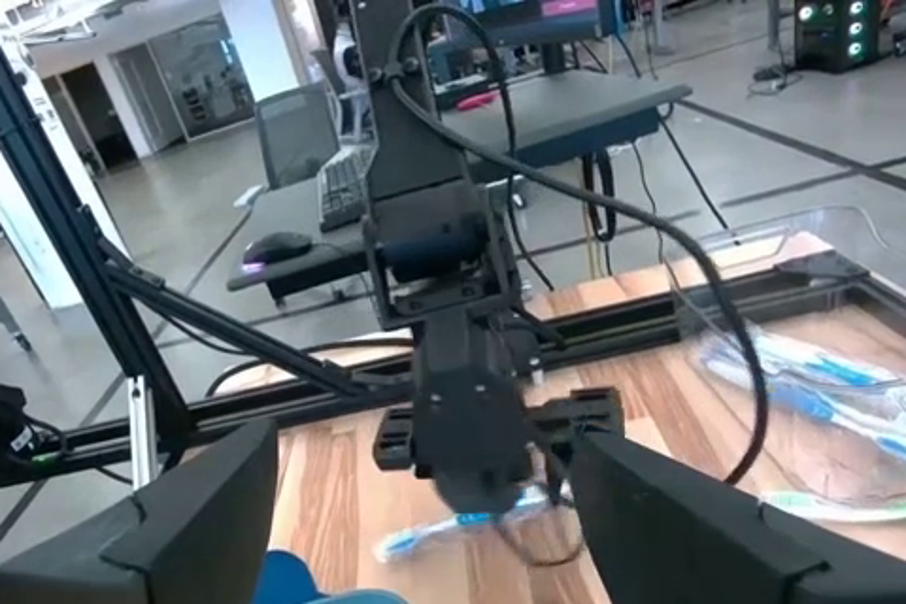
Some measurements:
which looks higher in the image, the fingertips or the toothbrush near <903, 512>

In the image, the fingertips appear higher than the toothbrush near <903, 512>.

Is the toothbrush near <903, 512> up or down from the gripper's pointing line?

It's down.

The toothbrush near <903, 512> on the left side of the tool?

no

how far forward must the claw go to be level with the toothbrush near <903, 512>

23.2 cm in the pointing direction.

